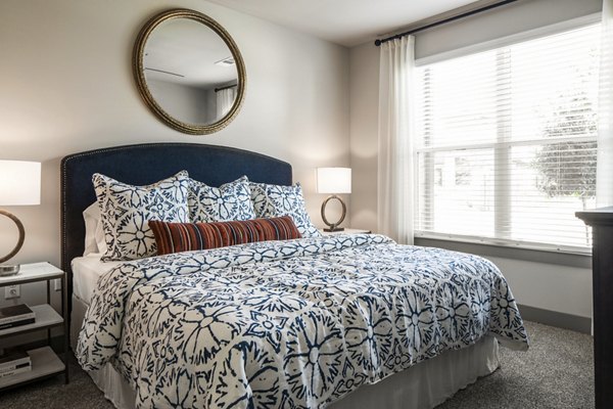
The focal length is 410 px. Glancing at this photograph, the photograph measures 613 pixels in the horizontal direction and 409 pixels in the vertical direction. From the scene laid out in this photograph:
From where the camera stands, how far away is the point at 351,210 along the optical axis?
4.62m

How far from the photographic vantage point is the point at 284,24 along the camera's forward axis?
12.7 feet

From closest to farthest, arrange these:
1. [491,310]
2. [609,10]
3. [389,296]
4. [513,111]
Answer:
1. [389,296]
2. [491,310]
3. [609,10]
4. [513,111]

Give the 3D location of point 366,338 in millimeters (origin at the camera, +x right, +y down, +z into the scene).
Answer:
(224, 503, 1545)

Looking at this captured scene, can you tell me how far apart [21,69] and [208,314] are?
224cm

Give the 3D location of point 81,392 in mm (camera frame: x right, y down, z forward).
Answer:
(-1173, 976, 2146)

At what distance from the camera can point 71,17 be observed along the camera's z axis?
2.74 metres

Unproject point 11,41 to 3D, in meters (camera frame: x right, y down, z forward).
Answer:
(-1.80, -1.00, 2.53)

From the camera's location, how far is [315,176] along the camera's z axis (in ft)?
14.0

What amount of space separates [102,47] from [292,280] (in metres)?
2.27

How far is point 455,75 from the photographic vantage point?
12.3 ft

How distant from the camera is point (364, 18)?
3746 millimetres

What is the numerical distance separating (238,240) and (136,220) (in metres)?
0.62

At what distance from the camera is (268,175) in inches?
148

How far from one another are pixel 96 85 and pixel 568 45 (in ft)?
11.3

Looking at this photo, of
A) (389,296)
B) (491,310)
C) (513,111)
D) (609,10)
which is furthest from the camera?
(513,111)

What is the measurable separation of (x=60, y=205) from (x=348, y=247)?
191 centimetres

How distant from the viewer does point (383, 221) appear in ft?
13.6

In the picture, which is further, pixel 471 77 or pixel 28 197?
pixel 471 77

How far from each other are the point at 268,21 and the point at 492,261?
2935mm

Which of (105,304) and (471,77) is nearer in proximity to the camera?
(105,304)

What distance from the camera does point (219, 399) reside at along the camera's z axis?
1154 mm
